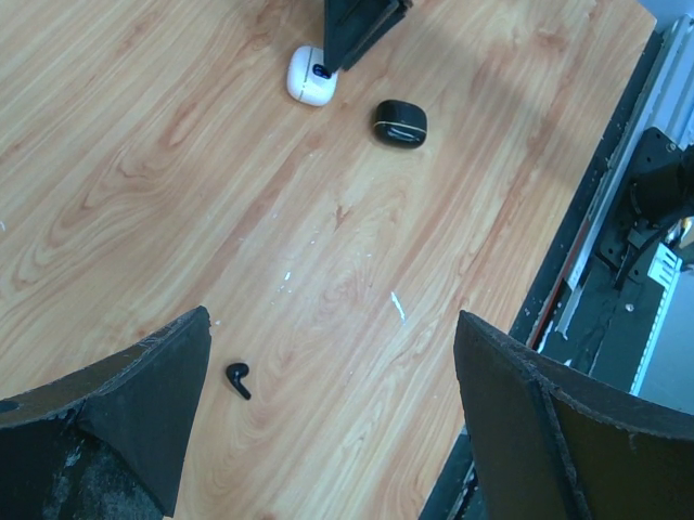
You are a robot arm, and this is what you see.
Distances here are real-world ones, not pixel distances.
(1) Judging from the image, how far is point 249,372 from point 253,284?
Solution: 7.3 centimetres
(2) Judging from the image, how far is point 78,40 from point 488,41?
Solution: 41.6 centimetres
(3) Judging from the image, how far is point 678,339 from point 4,167?
Solution: 68.6 centimetres
(4) Which is nearer in depth, point 253,284 or point 678,339?
Solution: Point 253,284
(5) At what distance from the camera does point 488,41 appear?
Solution: 53.2 centimetres
(6) Let me know the depth of point 78,40.
Solution: 38.6 centimetres
